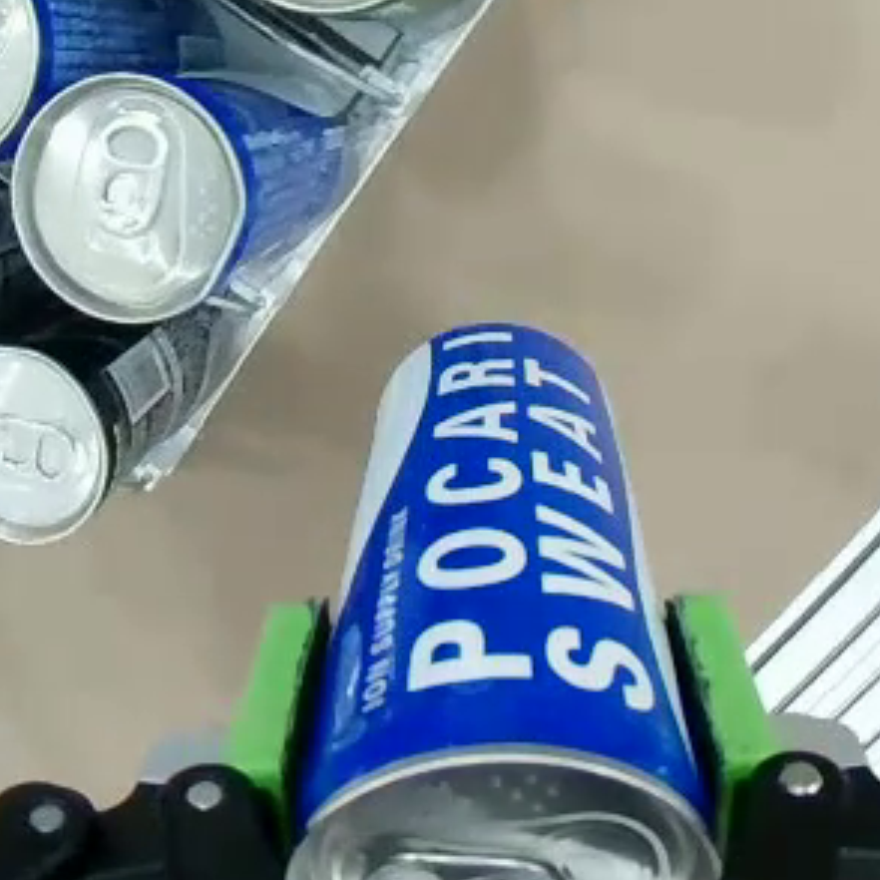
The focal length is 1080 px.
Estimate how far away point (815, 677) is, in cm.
54.0
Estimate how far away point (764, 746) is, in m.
0.110
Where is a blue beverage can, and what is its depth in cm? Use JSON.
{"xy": [504, 809], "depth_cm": 10.0}
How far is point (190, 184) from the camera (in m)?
0.212
